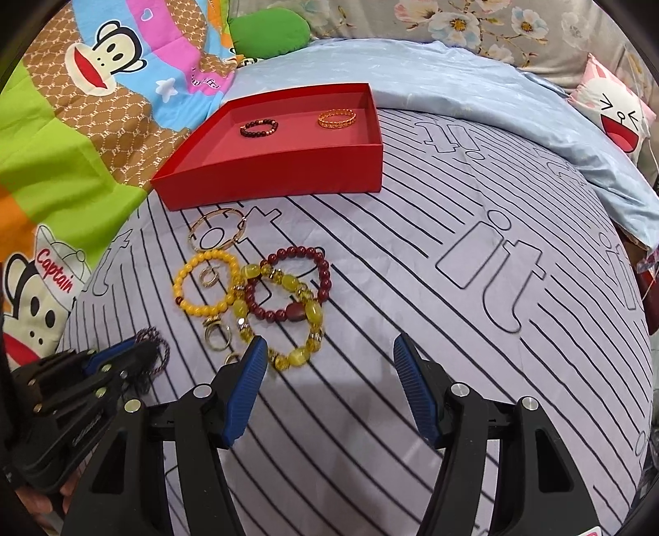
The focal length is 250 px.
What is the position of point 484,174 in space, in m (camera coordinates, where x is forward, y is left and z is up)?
(0.232, -0.172, 0.115)

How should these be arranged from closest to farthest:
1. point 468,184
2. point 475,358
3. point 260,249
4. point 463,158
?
point 475,358, point 260,249, point 468,184, point 463,158

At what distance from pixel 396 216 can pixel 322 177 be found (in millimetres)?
72

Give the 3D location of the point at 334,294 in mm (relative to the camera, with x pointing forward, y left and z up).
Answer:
(172, -3, -11)

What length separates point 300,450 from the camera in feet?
0.393

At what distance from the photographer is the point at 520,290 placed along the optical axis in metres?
0.155

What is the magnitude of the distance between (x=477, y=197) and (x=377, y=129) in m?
0.117

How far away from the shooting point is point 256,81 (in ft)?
1.348

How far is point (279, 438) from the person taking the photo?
124mm

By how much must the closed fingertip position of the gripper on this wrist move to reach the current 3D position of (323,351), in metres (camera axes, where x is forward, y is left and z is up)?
(0.023, 0.005, -0.009)

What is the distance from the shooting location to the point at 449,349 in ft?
0.467

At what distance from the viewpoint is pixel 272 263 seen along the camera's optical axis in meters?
0.189

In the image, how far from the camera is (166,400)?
139 mm

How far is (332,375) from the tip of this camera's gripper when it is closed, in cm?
2.5

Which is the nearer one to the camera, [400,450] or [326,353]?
[400,450]

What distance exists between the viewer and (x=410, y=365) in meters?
0.094

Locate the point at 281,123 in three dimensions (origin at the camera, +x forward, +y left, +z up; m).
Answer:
(0.340, 0.076, 0.239)

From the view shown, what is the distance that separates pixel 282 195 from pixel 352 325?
143 mm

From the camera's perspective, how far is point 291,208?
22.3 cm

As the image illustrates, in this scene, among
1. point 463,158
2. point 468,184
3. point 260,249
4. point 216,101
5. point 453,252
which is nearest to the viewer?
point 453,252

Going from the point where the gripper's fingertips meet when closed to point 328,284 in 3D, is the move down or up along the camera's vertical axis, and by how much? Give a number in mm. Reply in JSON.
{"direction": "up", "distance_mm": 32}

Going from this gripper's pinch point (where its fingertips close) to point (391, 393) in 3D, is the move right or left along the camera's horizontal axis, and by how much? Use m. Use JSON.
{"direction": "right", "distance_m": 0.034}

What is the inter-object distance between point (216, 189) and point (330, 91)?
256 mm

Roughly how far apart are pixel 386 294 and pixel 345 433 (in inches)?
3.64

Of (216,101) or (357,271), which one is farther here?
(216,101)

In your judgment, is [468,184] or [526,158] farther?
[526,158]

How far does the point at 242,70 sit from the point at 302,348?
819mm
